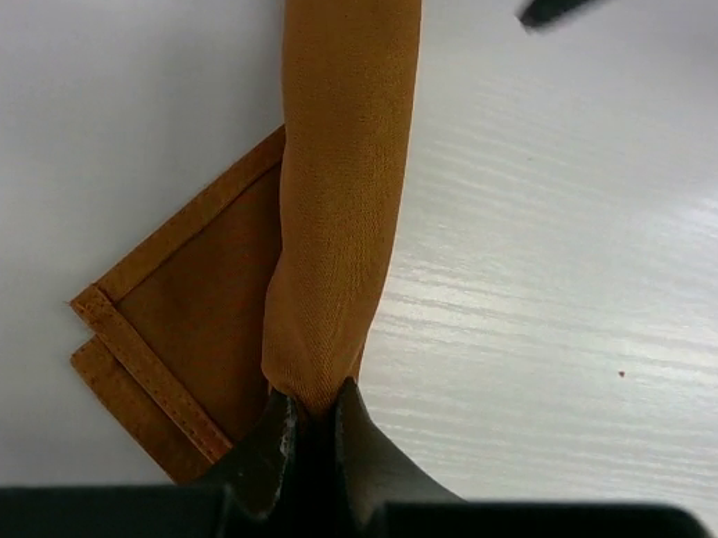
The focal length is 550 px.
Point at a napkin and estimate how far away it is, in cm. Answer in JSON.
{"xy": [344, 196], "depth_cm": 13.3}
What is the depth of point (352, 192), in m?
0.13
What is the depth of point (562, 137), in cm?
18.2
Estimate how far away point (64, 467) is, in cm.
14.5
